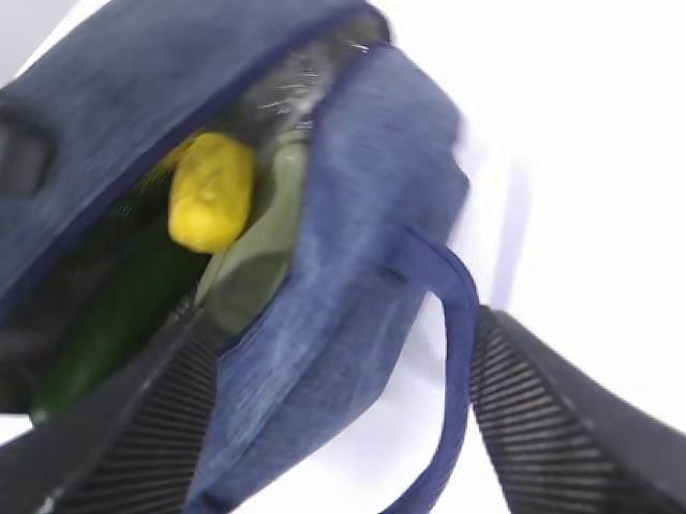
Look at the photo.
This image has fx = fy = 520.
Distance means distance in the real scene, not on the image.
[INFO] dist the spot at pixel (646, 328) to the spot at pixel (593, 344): 3.0 centimeters
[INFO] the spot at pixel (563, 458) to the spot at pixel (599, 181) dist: 29.3 centimeters
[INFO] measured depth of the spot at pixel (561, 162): 34.3 centimeters
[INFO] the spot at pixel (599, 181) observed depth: 33.2 centimeters
